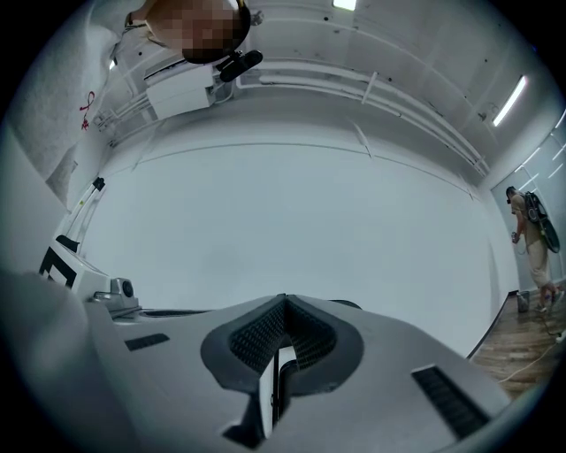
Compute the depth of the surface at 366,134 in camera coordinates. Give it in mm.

1155 mm or so.

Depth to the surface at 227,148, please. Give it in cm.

It's about 97.3 cm away.

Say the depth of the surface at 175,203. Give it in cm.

Its depth is about 75.5 cm.

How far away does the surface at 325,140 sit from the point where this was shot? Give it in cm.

Approximately 104.7 cm.

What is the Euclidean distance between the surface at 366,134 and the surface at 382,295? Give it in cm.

About 154.7 cm apart.

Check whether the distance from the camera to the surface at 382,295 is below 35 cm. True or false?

False

